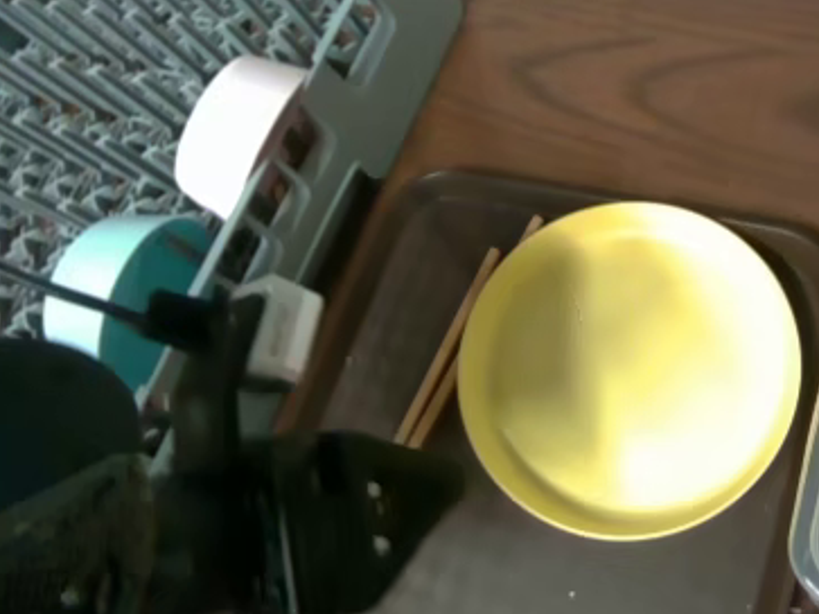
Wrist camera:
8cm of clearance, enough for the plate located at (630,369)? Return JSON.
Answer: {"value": false}
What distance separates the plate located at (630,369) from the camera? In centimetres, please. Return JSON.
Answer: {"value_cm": 40.9}
